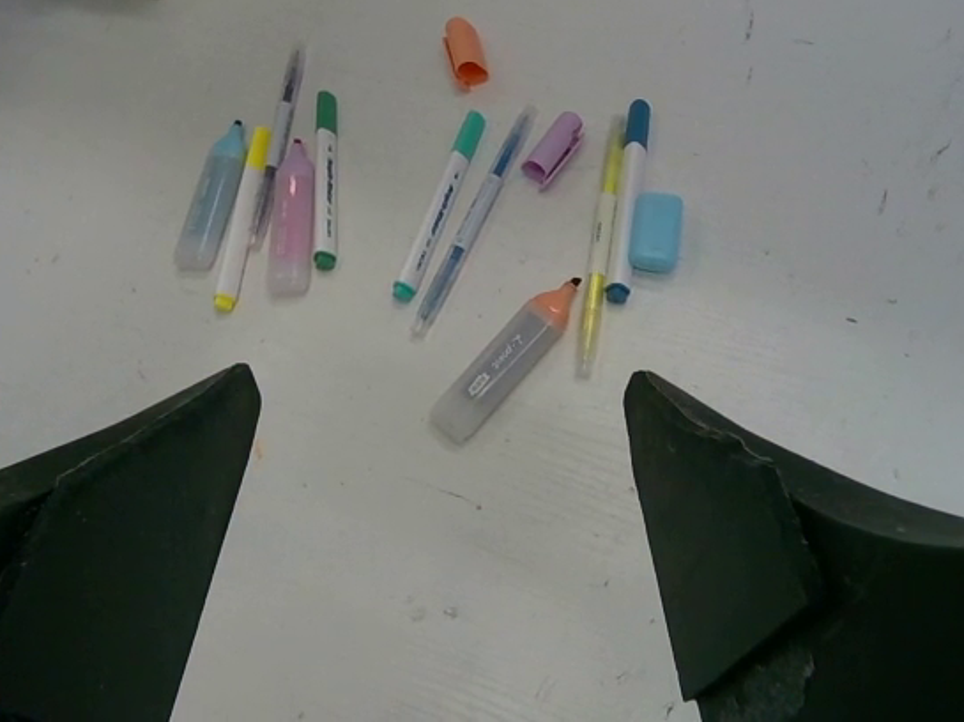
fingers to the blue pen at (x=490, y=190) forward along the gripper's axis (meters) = 0.219
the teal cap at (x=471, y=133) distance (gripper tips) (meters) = 0.287
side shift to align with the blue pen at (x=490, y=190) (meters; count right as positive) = +0.017
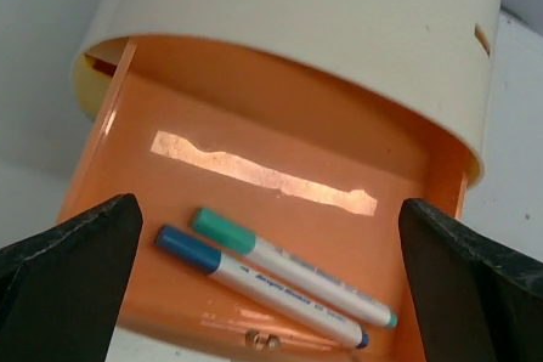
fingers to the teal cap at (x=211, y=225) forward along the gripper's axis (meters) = 0.032
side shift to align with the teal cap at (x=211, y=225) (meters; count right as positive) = -0.029
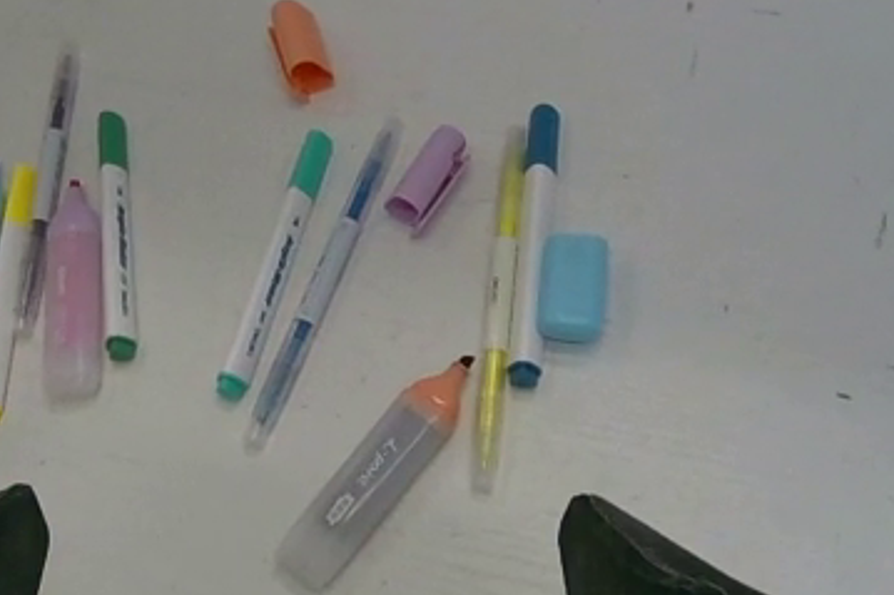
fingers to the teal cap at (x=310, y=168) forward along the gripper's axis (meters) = 0.260
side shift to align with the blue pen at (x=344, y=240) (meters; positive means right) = +0.006
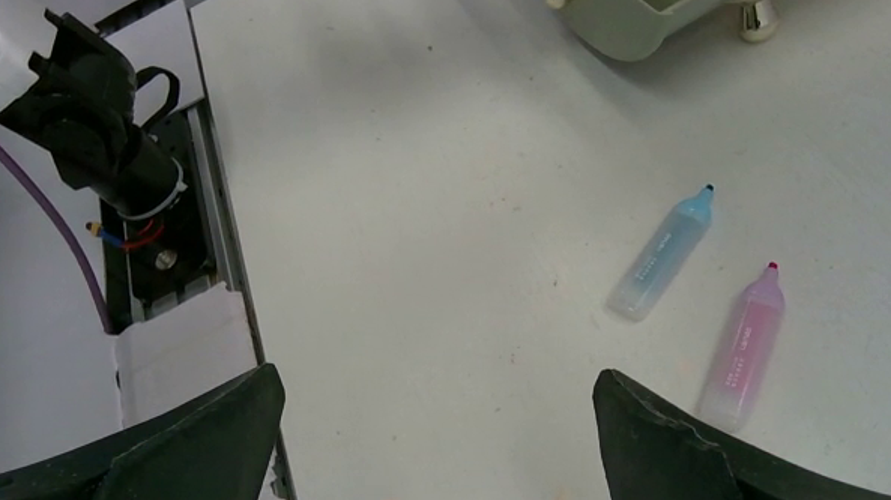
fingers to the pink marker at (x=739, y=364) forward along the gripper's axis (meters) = 0.098
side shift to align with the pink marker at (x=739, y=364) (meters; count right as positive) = +0.155
